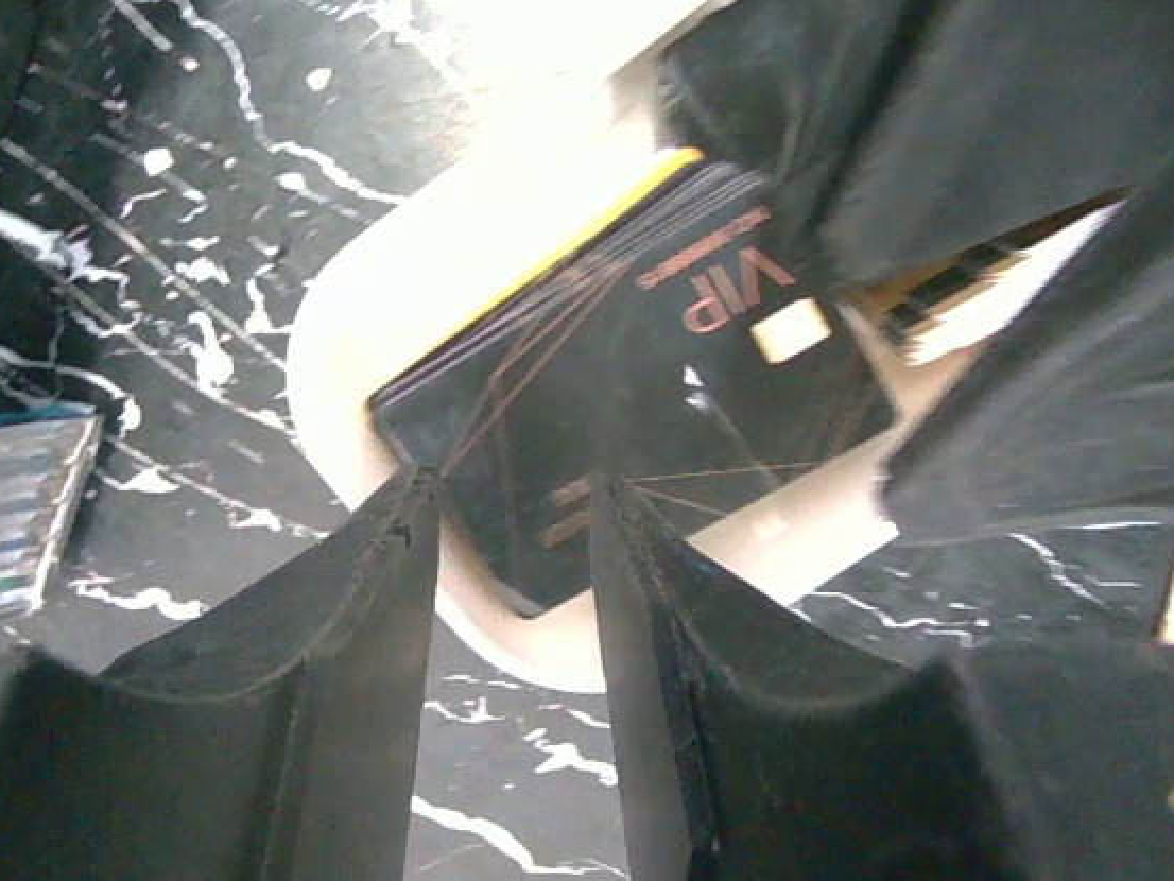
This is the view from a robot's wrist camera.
[INFO] physical length of the black VIP card at (667,370): 8.5 centimeters
[INFO] the black VIP card at (667,370) real width: 5.9 centimeters
[INFO] sensor-to-black VIP card at (667,370) distance: 17.3 centimeters
